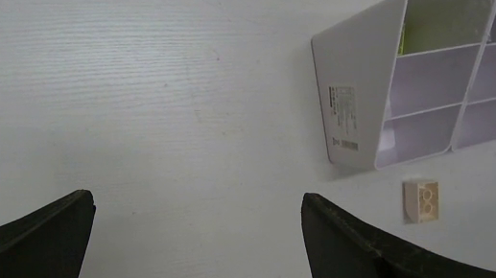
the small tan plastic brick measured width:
4 centimeters.
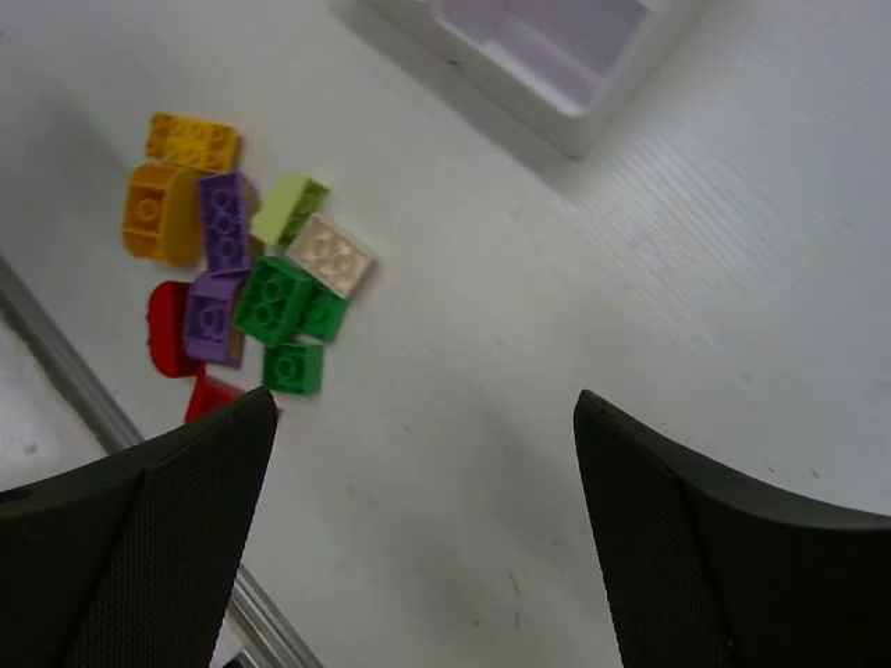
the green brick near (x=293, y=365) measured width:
4 centimeters.
